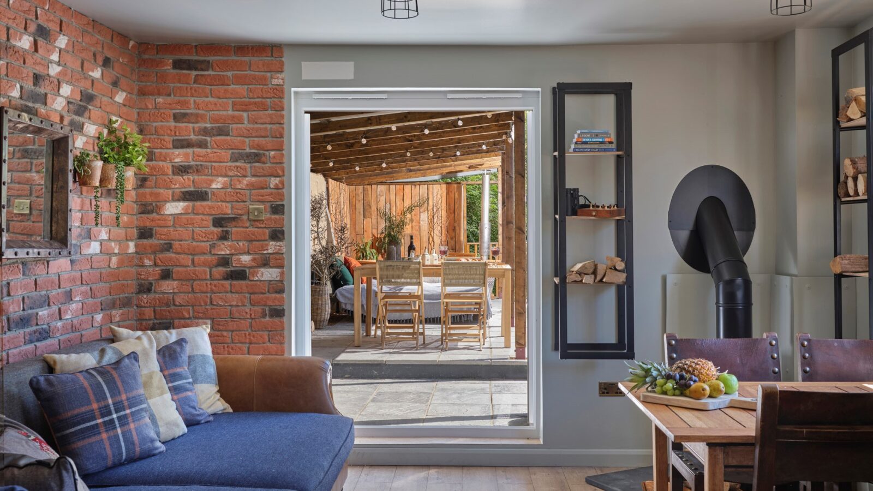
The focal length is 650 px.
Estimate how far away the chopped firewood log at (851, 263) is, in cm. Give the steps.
Edges: (829, 264), (868, 264)
Real span ≈ 19.0 cm
Span in the image = 868 - 829 = 39 px
Distance from the camera = focal length × real span / span in the image = 650 × 19.0 / 39 = 316.7 cm
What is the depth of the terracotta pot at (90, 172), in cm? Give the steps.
Edges: (91, 159), (91, 186)
Real span ≈ 13.0 cm
Span in the image = 186 - 159 = 27 px
Distance from the camera = focal length × real span / span in the image = 650 × 13.0 / 27 = 313.0 cm
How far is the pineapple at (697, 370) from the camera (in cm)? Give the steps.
Edges: (671, 364), (716, 379)
Real span ≈ 16.8 cm
Span in the image = √((716 - 671)² + (379 - 364)²) = 47 px
Distance from the camera = focal length × real span / span in the image = 650 × 16.8 / 47 = 232.3 cm
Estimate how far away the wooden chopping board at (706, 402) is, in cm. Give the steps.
Edges: (639, 399), (757, 403)
Real span ≈ 39.6 cm
Span in the image = √((757 - 639)² + (403 - 399)²) = 118 px
Distance from the camera = focal length × real span / span in the image = 650 × 39.6 / 118 = 218.1 cm
